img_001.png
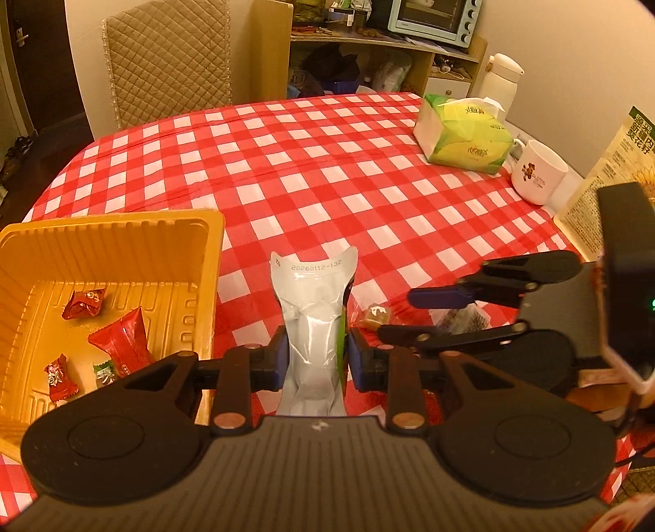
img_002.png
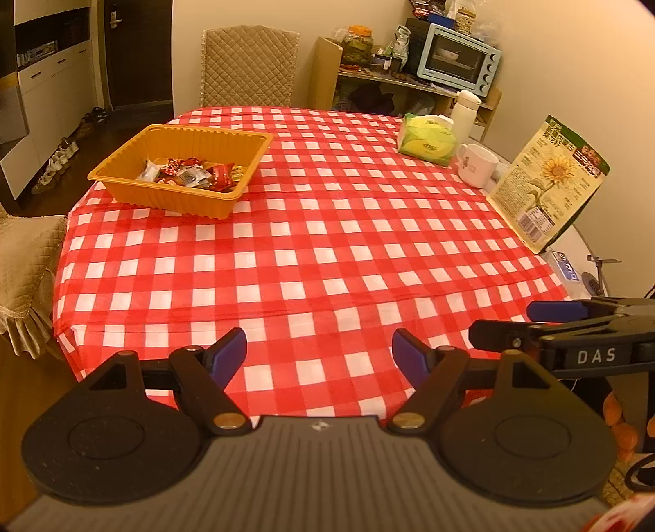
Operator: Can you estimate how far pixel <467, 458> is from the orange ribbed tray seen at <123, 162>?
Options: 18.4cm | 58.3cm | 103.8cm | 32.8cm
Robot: 58.3cm
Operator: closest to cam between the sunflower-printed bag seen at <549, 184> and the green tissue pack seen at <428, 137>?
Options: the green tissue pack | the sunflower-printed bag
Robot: the sunflower-printed bag
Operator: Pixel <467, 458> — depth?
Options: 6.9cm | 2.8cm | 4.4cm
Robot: 4.4cm
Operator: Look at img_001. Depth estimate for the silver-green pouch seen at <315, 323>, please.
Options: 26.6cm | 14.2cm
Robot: 14.2cm
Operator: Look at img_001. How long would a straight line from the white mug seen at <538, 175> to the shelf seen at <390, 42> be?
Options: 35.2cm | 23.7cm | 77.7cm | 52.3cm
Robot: 77.7cm
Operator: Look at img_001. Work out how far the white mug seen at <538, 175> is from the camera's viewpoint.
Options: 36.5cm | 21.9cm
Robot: 36.5cm
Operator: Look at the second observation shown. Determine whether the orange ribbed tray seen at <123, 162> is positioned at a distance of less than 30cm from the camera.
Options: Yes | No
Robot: No
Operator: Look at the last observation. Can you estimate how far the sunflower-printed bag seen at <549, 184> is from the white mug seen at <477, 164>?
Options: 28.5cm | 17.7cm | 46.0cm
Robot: 17.7cm
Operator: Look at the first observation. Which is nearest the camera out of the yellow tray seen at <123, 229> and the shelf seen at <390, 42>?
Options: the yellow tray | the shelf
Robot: the yellow tray
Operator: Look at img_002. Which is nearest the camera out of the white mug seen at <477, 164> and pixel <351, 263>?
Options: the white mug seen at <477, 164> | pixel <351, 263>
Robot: pixel <351, 263>
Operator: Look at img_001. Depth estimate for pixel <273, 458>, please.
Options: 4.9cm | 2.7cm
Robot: 4.9cm
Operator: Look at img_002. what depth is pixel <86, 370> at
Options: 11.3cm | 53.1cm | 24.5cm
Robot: 24.5cm
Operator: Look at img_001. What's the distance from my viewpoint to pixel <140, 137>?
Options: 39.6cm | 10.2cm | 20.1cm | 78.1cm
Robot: 39.6cm
